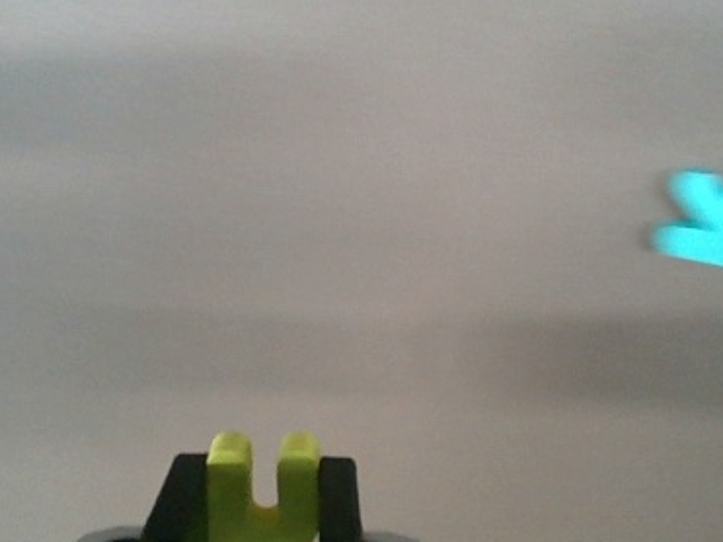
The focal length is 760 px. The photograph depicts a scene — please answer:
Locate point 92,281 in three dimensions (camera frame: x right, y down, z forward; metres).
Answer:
(-0.097, 0.004, 0.267)

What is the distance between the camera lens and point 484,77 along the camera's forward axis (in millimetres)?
221

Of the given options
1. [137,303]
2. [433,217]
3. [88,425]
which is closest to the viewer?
[433,217]

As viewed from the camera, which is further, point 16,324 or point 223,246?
point 16,324

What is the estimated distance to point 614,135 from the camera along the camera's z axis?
0.221 m

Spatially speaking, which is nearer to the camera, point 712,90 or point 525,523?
point 712,90

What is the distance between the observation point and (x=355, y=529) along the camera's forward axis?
0.429ft

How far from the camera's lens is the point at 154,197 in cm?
25.1

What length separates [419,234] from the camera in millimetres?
242

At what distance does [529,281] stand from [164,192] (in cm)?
12.3

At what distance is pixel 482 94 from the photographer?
0.731 feet

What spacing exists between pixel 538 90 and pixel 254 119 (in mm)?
87

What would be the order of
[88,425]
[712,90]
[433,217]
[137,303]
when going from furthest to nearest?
[88,425] → [137,303] → [433,217] → [712,90]

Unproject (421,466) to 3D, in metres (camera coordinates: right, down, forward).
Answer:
(0.021, 0.069, 0.273)

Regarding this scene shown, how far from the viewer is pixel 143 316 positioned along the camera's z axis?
0.882ft

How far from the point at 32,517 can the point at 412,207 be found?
8.34 inches

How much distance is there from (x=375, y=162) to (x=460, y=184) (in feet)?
0.089

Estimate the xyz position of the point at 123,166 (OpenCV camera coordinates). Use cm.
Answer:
(-8.0, -3.5, 24.9)

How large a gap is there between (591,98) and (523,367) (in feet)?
0.291

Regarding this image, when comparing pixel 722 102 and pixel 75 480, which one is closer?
pixel 722 102

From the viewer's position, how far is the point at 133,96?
0.785 feet

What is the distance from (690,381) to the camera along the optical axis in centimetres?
24.5

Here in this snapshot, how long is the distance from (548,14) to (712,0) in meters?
0.042
